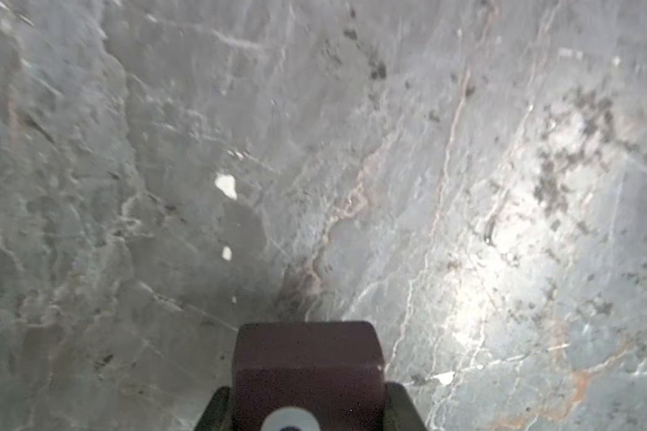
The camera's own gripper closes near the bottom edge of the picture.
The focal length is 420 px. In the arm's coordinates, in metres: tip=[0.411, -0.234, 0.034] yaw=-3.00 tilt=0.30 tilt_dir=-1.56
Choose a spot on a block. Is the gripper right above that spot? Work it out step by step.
Block: at (305, 370)
Spot straight below the gripper: (310, 414)
Offset right in the picture ≈ -0.002 m
Offset up in the picture ≈ 0.017 m
Picture right, in the arm's axes = (cos(yaw), sin(yaw)) = (cos(-3.00), sin(-3.00)) = (-0.990, -0.141)
Picture up, in the arm's axes = (-sin(yaw), cos(yaw)) = (0.141, -0.990)
Move = offset right · picture right + offset up · picture up = -0.002 · (-0.990, -0.141) + 0.017 · (0.141, -0.990) = (0.004, -0.017) m
New position = tip + move = (0.411, -0.234) + (0.004, -0.017) = (0.415, -0.251) m
Length of the move = √(0.004² + (-0.017)²) = 0.017 m
Lined up (within 0.02 m)? 0.017 < 0.02, so yes
